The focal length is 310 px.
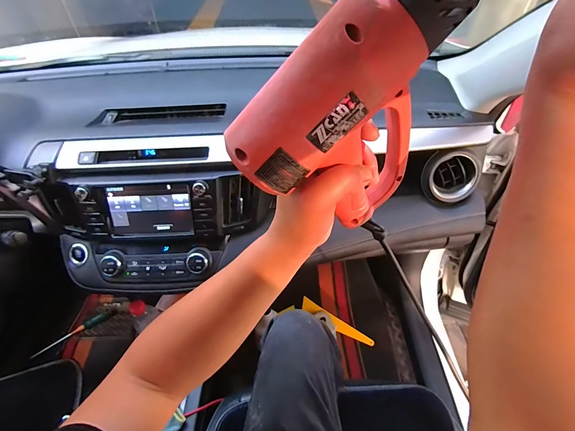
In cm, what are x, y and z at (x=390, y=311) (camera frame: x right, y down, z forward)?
(37.1, 34.6, 110.5)

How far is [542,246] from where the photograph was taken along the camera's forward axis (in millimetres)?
198

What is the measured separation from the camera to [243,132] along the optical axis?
0.216 meters

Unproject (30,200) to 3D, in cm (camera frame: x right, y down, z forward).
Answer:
(-48.1, -2.8, 57.5)

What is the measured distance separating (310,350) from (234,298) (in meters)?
0.258

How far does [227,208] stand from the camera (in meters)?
0.583

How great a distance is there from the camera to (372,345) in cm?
102.9

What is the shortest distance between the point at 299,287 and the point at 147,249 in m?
0.682

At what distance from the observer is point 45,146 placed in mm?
590

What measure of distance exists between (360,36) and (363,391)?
66.6 centimetres

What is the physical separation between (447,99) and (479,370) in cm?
57.7

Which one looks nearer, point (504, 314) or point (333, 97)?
point (333, 97)

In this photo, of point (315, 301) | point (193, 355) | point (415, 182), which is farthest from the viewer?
point (315, 301)

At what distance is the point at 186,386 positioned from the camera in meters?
0.351

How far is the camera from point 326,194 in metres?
0.248

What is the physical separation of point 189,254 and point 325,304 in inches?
27.12

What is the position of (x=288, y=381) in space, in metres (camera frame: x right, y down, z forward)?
(0.001, 0.261, 0.481)

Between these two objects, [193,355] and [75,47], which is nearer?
[193,355]

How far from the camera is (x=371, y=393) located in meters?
0.629

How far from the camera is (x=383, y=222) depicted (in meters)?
0.620

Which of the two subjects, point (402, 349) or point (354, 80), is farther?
point (402, 349)

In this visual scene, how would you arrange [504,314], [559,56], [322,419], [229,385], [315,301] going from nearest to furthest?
1. [559,56]
2. [504,314]
3. [322,419]
4. [229,385]
5. [315,301]

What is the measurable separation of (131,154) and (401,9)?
0.542m
